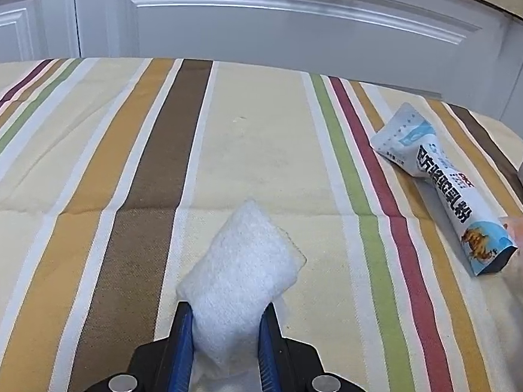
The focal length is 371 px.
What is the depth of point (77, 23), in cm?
47.7
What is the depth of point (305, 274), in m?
0.166
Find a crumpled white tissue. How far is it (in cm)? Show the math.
Position in the image: (238, 269)
Edge pixels: (185, 274), (262, 312)
Span in the image = √((262 − 185)² + (312 − 274)²) = 86 px
Real span ≈ 2.9 cm
Distance from the camera = focal length × real span / span in the image = 371 × 2.9 / 86 = 12.5 cm
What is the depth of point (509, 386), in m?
0.122
